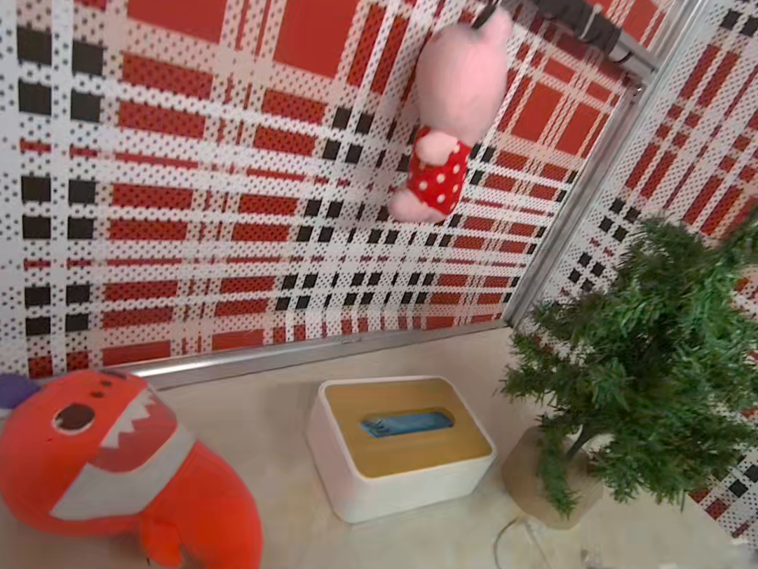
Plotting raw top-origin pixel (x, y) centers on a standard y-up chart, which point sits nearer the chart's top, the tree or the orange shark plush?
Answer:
The orange shark plush.
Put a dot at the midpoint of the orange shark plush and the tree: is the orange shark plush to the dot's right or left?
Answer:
Left.
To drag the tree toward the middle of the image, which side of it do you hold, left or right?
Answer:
Left.
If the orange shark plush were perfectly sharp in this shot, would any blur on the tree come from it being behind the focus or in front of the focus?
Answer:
Behind the focus.
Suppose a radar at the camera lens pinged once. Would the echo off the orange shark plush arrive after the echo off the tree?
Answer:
No.
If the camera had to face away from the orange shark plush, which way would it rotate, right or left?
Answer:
Right.
